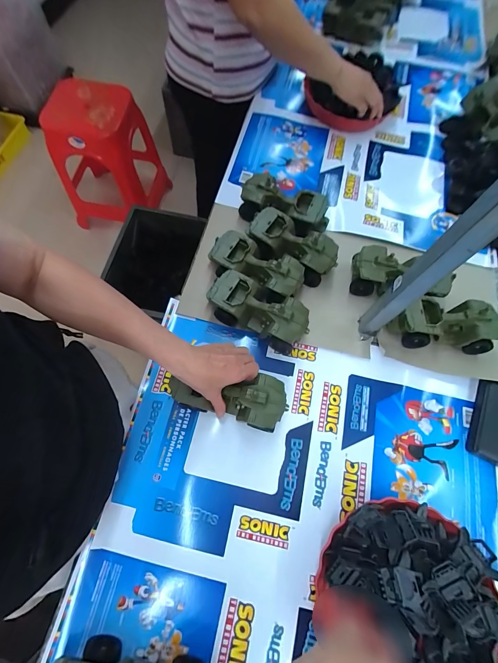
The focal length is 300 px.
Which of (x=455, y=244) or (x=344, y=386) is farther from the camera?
(x=344, y=386)

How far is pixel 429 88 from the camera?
2.815 feet

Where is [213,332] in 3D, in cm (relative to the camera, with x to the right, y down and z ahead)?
(-6.8, 0.3, 57.7)

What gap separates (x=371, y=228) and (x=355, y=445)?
46.1 cm

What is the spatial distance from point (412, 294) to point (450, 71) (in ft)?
3.052

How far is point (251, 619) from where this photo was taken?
413mm

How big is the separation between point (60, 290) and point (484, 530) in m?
0.689

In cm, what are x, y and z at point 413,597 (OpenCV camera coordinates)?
(20.8, 33.7, 38.2)

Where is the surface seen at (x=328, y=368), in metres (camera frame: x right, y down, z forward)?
(0.146, 0.068, 0.553)

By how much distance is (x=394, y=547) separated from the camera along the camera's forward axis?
41.7cm

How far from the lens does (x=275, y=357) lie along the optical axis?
0.560 meters

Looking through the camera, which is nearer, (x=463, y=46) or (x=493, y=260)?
(x=493, y=260)

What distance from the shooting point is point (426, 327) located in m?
0.523

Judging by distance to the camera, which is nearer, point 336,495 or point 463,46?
point 336,495

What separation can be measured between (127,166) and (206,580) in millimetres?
1359

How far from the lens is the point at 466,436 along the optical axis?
20.53 inches

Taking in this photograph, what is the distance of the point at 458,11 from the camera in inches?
38.98

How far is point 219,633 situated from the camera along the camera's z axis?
1.333 feet

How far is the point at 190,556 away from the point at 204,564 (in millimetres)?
23

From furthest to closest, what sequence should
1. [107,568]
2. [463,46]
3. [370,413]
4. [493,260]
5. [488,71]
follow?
[463,46] → [488,71] → [493,260] → [370,413] → [107,568]

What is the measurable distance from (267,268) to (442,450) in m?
0.430

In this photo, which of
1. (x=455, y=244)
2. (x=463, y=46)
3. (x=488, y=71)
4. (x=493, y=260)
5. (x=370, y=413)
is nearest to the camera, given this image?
(x=455, y=244)

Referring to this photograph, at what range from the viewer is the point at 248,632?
1.348 feet
